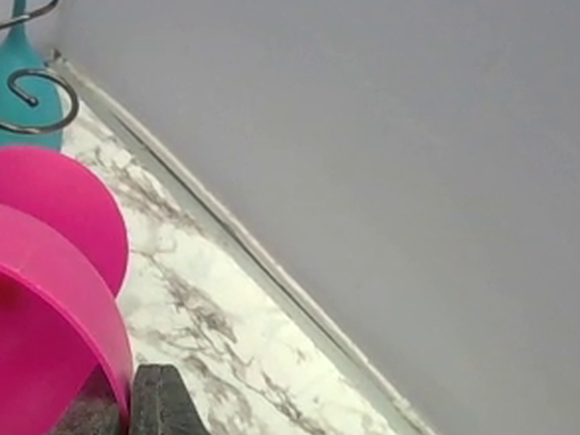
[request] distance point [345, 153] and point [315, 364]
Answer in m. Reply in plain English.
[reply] 0.209 m
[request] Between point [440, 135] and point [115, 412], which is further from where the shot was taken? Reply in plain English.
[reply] It's point [440, 135].
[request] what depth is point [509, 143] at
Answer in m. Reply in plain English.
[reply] Depth: 0.637 m.
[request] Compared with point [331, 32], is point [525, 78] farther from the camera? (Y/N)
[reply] N.
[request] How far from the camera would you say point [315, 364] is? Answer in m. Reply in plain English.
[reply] About 0.777 m.
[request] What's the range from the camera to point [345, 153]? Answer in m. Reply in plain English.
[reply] It's 0.748 m away.
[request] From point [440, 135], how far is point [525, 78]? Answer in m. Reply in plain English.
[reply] Somewhere around 0.087 m.
